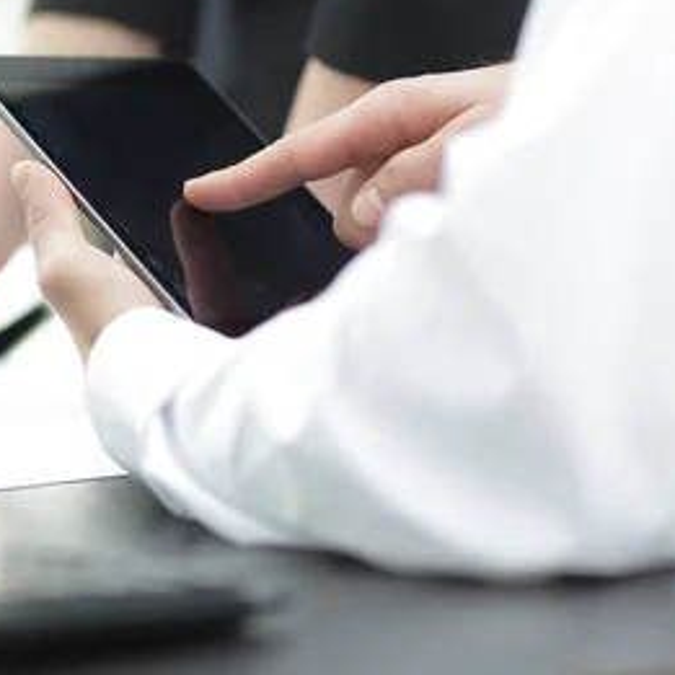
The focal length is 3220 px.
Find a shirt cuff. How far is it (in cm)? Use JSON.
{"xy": [143, 376], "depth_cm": 126.7}
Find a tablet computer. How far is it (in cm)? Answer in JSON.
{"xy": [148, 174], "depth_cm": 148.9}
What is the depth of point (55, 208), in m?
1.436
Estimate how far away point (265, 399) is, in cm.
118.6
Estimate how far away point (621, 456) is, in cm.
113.1
